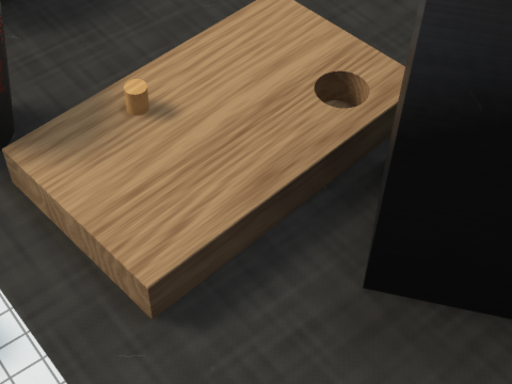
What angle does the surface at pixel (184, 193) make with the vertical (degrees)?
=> Approximately 90°.
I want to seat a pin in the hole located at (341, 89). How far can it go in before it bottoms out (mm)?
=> Approximately 20 millimetres.
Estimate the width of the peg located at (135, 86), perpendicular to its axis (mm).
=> Approximately 11 millimetres.
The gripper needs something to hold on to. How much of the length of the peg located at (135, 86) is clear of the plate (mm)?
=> Approximately 14 millimetres.
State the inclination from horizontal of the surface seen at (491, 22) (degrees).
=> Approximately 90°.
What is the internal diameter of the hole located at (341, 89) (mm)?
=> Approximately 28 millimetres.
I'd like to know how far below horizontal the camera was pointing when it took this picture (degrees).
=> Approximately 49°.
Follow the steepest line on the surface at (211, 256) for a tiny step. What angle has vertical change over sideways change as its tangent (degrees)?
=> Approximately 90°.
